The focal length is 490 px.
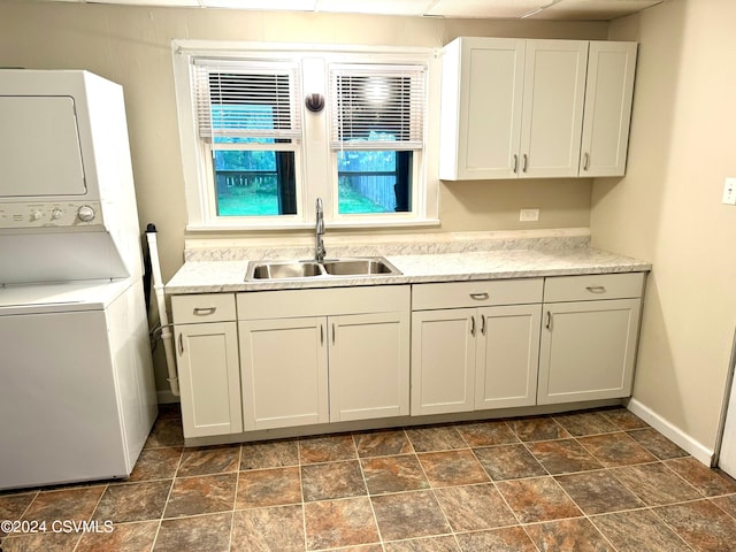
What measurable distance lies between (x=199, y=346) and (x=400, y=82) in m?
1.86

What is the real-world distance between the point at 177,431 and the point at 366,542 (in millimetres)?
1322

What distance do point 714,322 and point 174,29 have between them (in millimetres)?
3096

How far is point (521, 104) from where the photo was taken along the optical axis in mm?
2701

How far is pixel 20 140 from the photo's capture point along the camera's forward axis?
2.06 metres

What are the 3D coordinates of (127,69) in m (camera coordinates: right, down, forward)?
(-1.28, -1.09, 2.62)

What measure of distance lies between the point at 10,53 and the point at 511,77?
2579mm

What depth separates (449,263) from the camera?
2.80 metres

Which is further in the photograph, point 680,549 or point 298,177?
point 298,177

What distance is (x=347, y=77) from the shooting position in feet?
9.30

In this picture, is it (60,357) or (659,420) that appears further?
(659,420)

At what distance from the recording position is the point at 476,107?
8.78ft

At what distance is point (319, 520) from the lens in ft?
6.73

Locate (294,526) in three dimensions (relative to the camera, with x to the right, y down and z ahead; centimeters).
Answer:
(-30, 102, 202)

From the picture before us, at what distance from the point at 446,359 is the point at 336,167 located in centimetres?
130

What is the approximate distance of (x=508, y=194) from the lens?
123 inches

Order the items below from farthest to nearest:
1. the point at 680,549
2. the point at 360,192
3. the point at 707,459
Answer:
the point at 360,192 > the point at 707,459 > the point at 680,549

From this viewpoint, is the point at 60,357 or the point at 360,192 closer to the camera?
the point at 60,357

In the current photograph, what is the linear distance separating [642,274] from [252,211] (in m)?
2.27

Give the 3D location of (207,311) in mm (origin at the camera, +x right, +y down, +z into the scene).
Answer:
(-773, 169, 2381)

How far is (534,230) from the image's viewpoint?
10.5 feet

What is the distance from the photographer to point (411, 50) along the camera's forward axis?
2.83 metres

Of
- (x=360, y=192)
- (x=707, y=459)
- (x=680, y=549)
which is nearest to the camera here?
(x=680, y=549)
